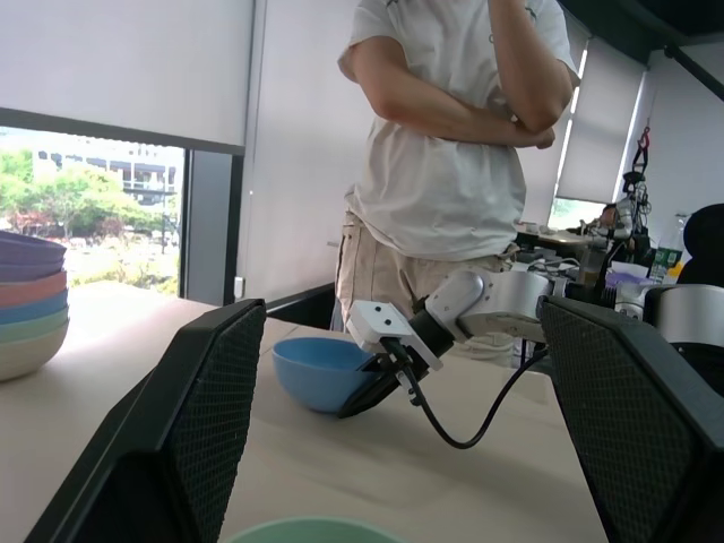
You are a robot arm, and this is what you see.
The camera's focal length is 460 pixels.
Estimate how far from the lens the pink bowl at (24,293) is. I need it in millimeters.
413 millimeters
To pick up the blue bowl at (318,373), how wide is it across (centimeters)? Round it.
10 centimeters
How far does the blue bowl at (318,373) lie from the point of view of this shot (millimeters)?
428 millimeters
